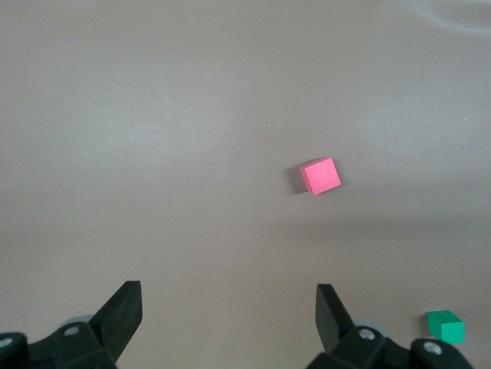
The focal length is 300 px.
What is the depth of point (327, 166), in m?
0.60
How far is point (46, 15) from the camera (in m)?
0.63
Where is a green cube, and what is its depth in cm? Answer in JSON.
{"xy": [446, 326], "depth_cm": 65.2}
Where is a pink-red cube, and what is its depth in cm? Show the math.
Pixel: (319, 173)
Edges: (314, 160), (326, 190)
Size in the image = √((326 - 314)² + (190 - 160)²) = 32 px
Actual size ≈ 6.6 cm
Depth = focal length × actual size / size in the image = 300 × 6.6 / 32 = 61.9 cm
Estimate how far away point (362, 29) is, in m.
0.63
